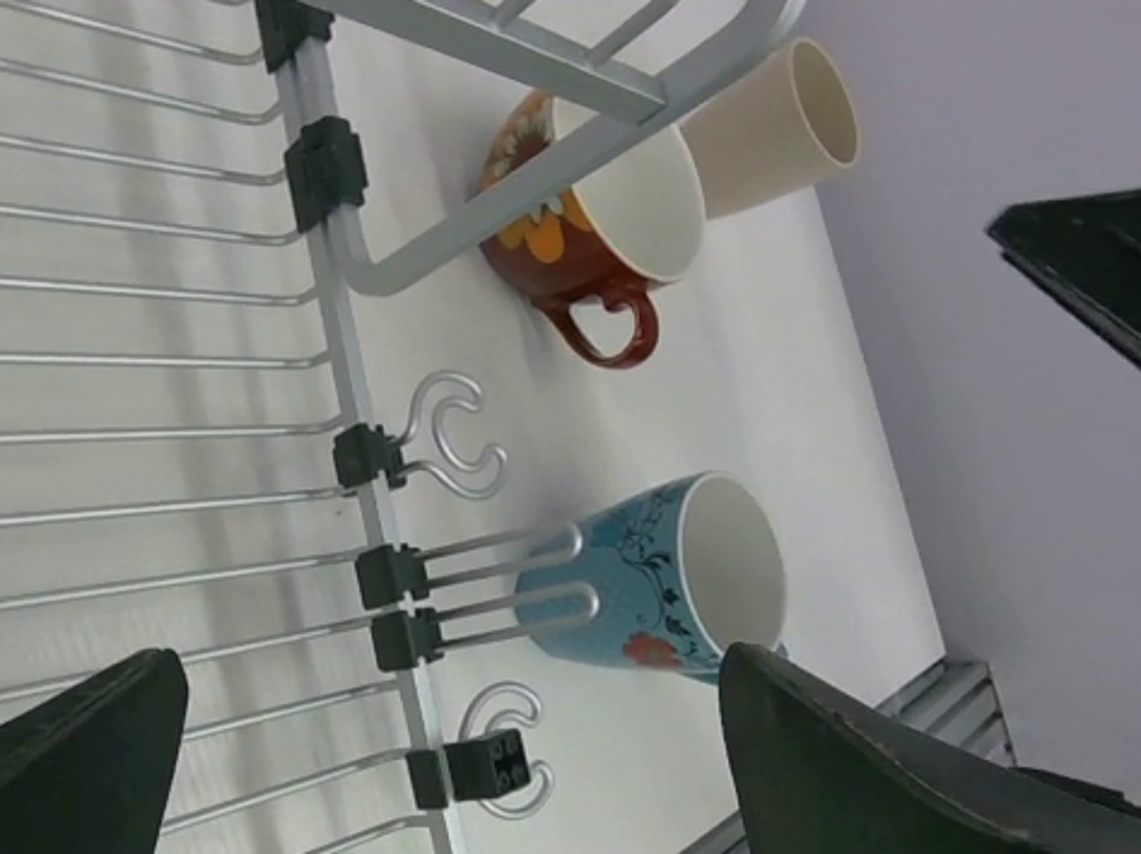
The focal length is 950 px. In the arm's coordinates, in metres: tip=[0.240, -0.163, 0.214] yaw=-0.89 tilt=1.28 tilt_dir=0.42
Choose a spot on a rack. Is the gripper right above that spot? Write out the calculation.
Rack: pixel (25, 283)
Going straight down, the gripper lands at: (46, 759)
Offset right in the image ≈ -0.031 m
Offset up in the image ≈ 0.156 m
Image right, in the arm's axes = (cos(yaw), sin(yaw)) = (cos(-0.89), sin(-0.89)) = (0.629, -0.777)
Image up, in the arm's axes = (-sin(yaw), cos(yaw)) = (0.777, 0.629)
Move = offset right × image right + offset up × image up = -0.031 × (0.629, -0.777) + 0.156 × (0.777, 0.629) = (0.102, 0.122) m
New position = tip + move = (0.240, -0.163) + (0.102, 0.122) = (0.342, -0.041) m
Distance to move = √(0.102² + 0.122²) = 0.159 m
Lined up (within 0.02 m)? 0.159 ≥ 0.02, so no
